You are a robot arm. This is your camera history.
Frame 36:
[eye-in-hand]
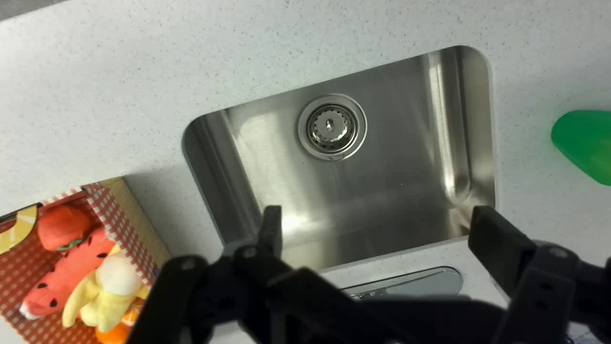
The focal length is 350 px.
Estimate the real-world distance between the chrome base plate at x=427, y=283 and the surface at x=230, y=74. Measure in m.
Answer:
roughly 0.396 metres
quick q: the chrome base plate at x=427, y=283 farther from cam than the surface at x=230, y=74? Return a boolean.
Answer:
true
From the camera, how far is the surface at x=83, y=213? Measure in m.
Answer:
roughly 0.437 metres
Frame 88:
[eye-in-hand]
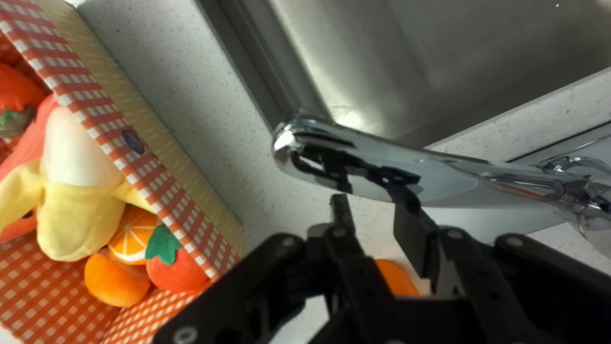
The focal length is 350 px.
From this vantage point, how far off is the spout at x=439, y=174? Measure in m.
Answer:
roughly 0.151 metres
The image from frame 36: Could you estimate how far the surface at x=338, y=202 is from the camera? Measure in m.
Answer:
roughly 0.640 metres
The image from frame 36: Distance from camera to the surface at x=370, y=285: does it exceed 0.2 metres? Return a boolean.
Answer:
true
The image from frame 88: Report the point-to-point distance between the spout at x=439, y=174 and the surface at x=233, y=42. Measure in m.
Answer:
roughly 0.243 metres
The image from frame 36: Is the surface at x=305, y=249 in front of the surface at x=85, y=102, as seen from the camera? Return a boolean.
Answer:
false
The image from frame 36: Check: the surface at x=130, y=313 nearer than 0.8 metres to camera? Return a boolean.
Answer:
true
